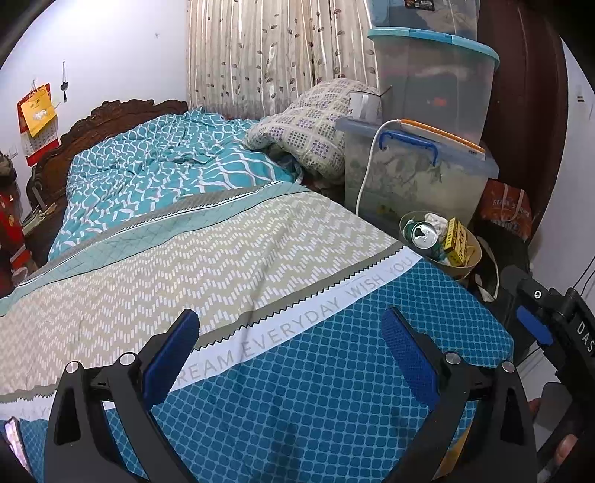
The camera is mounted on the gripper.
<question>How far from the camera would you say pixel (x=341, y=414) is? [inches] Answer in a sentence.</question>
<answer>The estimated depth of pixel (x=341, y=414) from the camera is 7.2 inches.</answer>
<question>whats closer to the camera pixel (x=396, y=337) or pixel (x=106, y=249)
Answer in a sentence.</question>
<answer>Comparing pixel (x=396, y=337) and pixel (x=106, y=249), the smaller distance from the camera belongs to pixel (x=396, y=337).</answer>
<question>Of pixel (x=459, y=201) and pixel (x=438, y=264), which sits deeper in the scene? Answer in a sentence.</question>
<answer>In terms of distance to the camera, between pixel (x=459, y=201) and pixel (x=438, y=264) the larger belongs to pixel (x=459, y=201).</answer>
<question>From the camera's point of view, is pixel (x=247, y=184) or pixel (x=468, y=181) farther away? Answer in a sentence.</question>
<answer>Measured from the camera, the farther of pixel (x=468, y=181) and pixel (x=247, y=184) is pixel (x=247, y=184).</answer>
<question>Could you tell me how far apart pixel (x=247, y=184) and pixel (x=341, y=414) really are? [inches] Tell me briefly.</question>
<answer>The Euclidean distance from pixel (x=247, y=184) to pixel (x=341, y=414) measures 25.1 inches.</answer>
